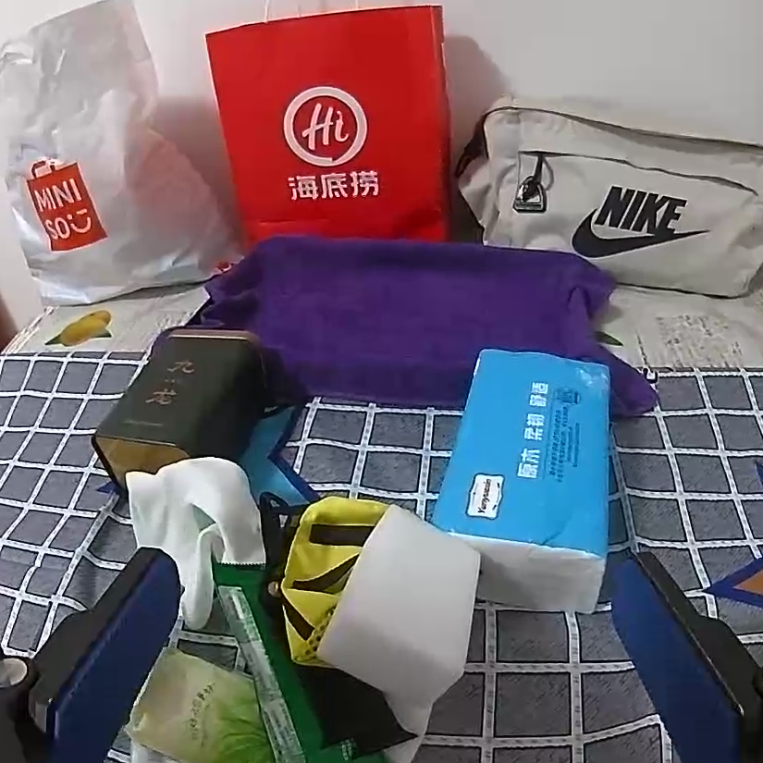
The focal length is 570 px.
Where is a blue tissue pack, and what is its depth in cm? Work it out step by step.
Location: (525, 461)
Edges: (446, 472), (607, 487)
Apparent size = sqrt((607 - 446)^2 + (487 - 472)^2) = 162 px
Actual size: about 8.4 cm
Distance = focal length * actual size / apparent size = 570 * 8.4 / 162 = 29.6 cm
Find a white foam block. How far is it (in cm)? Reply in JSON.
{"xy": [401, 604], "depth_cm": 21.7}
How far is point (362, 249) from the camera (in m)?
0.571
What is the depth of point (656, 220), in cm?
50.0
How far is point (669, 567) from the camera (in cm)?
28.6
